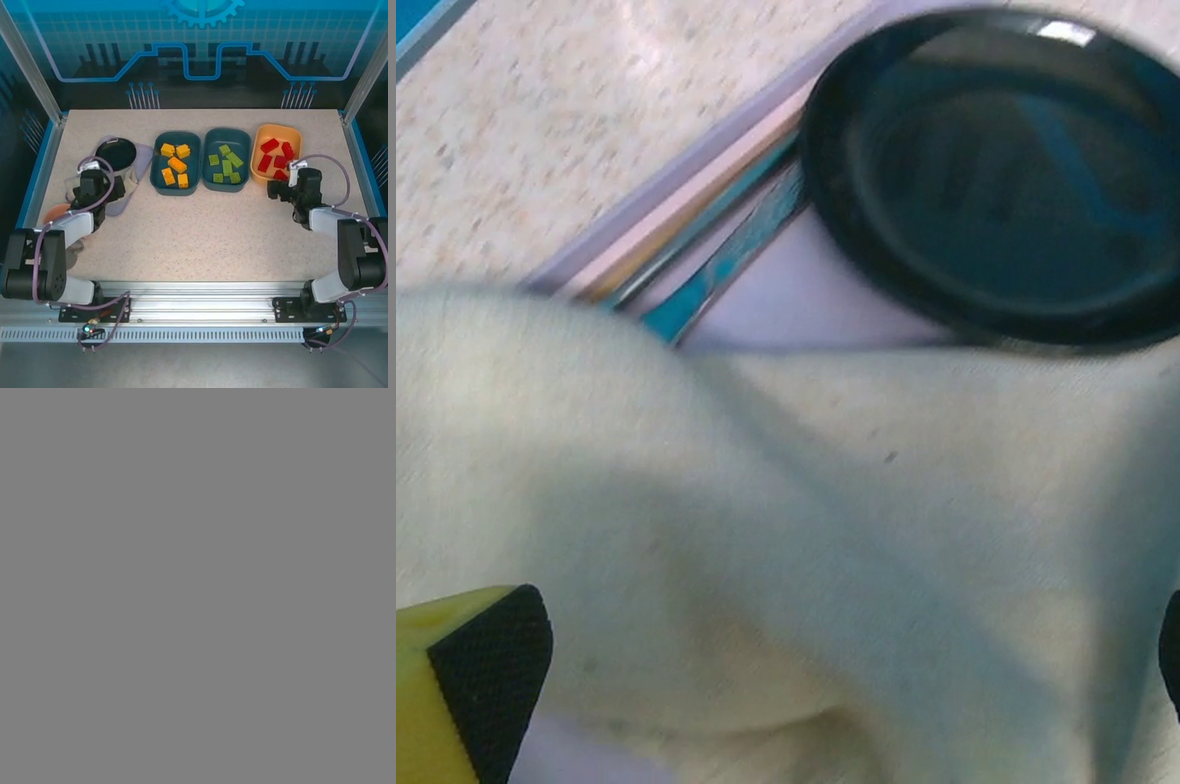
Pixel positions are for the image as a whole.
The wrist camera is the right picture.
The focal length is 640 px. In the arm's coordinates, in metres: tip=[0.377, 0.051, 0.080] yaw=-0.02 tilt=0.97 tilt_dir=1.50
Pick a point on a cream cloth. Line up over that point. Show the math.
Cream cloth: pixel (815, 523)
Spot straight below the gripper: (845, 644)
Offset right in the picture ≈ -0.005 m
Offset up in the picture ≈ 0.023 m
Picture right, in the arm's axes = (cos(yaw), sin(yaw)) = (cos(-0.02), sin(-0.02)) = (1.000, -0.020)
Picture up, in the arm's axes = (-sin(yaw), cos(yaw)) = (0.020, 1.000)
Move = offset right · picture right + offset up · picture up = -0.005 · (1.000, -0.020) + 0.023 · (0.020, 1.000) = (-0.005, 0.023) m
New position = tip + move = (0.377, 0.051) + (-0.005, 0.023) = (0.372, 0.074) m
Length of the move = √((-0.005)² + 0.023²) = 0.024 m
Already lined up (within 0.02 m)? 0.024 ≥ 0.02, so no
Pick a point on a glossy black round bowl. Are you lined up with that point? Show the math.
Glossy black round bowl: pixel (1033, 172)
Spot straight below the gripper: (845, 644)
Offset right in the picture ≈ 0.066 m
Offset up in the picture ≈ 0.155 m
Picture right, in the arm's axes = (cos(yaw), sin(yaw)) = (cos(-0.02), sin(-0.02)) = (1.000, -0.020)
Picture up, in the arm's axes = (-sin(yaw), cos(yaw)) = (0.020, 1.000)
Move = offset right · picture right + offset up · picture up = 0.066 · (1.000, -0.020) + 0.155 · (0.020, 1.000) = (0.069, 0.154) m
New position = tip + move = (0.377, 0.051) + (0.069, 0.154) = (0.446, 0.205) m
Length of the move = √(0.069² + 0.154²) = 0.169 m
Lined up (within 0.02 m)? 0.169 ≥ 0.02, so no
